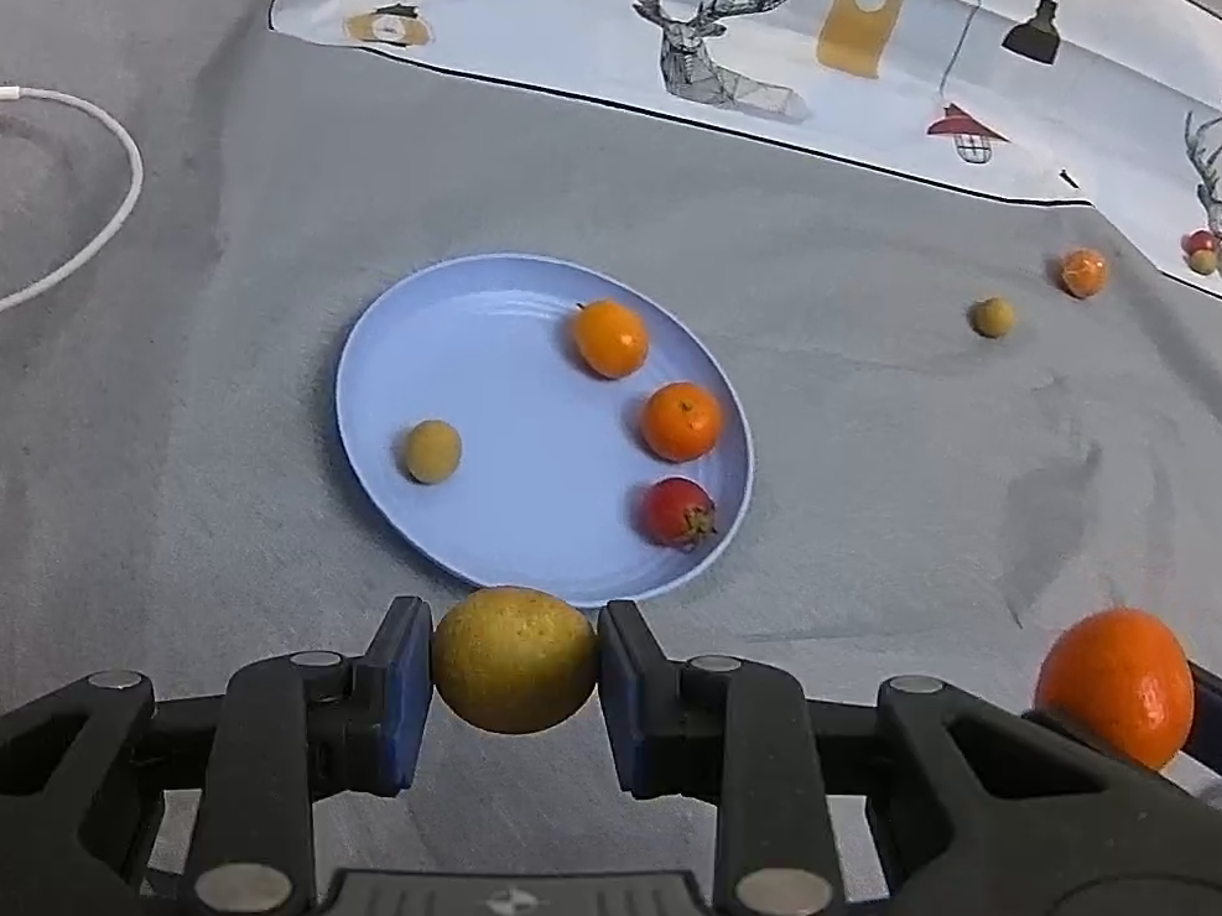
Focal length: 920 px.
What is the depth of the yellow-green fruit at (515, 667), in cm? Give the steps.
Real span ≈ 2.2 cm
Edge pixels: (515, 588), (515, 734)
Span in the image = 734 − 588 = 146 px
Depth = focal length × real span ÷ span in the image = 920 × 2.2 ÷ 146 = 13.9 cm
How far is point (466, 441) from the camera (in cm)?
41.8
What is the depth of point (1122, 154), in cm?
72.9
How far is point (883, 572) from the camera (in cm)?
42.7
